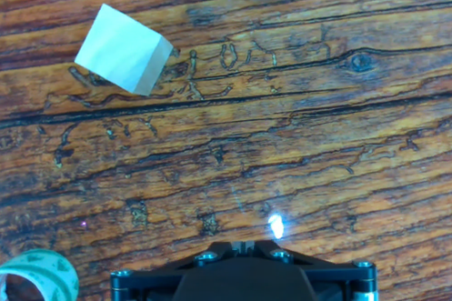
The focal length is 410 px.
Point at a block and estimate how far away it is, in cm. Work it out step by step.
Pixel: (125, 52)
Edge pixels: (88, 32), (161, 70)
Size in pixels = sqrt((161 - 88)^2 + (70 - 32)^2) = 82 px
Actual size ≈ 7.4 cm
Distance = focal length * actual size / size in pixels = 410 * 7.4 / 82 = 37.0 cm
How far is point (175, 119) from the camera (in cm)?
43.7
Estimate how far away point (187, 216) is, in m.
0.443
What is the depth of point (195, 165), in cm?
44.0
